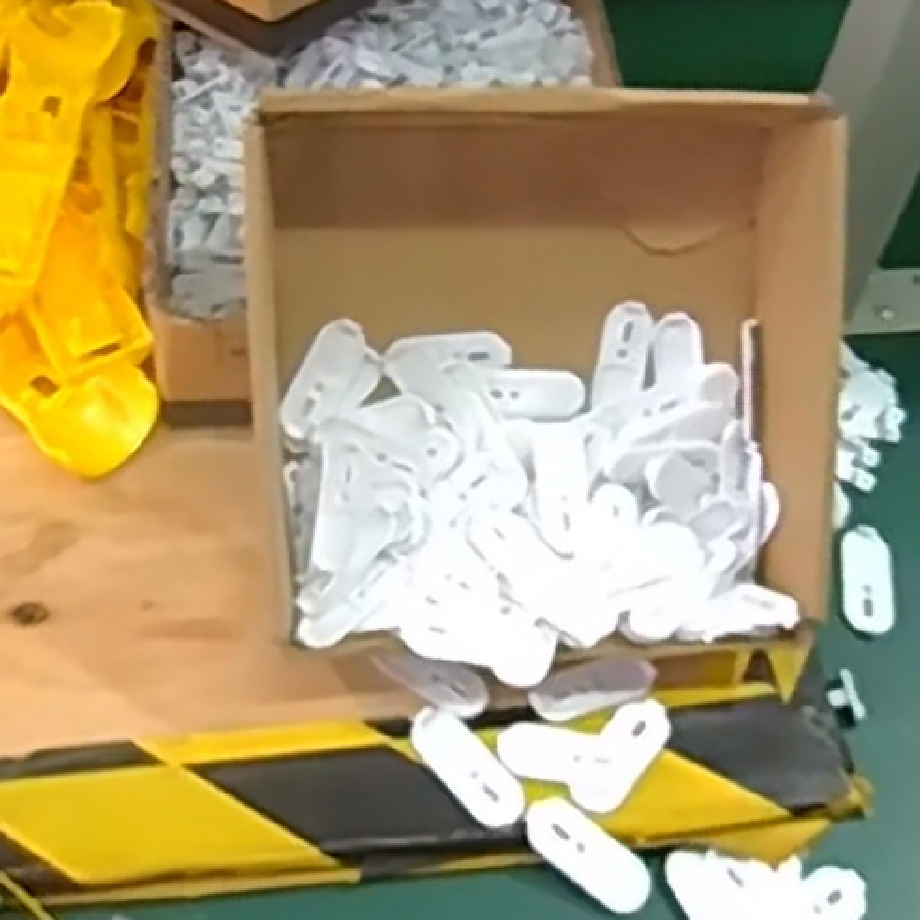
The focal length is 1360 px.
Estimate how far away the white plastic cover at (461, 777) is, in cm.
50.0
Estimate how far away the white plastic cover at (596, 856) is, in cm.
48.9
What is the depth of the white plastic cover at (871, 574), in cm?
58.2
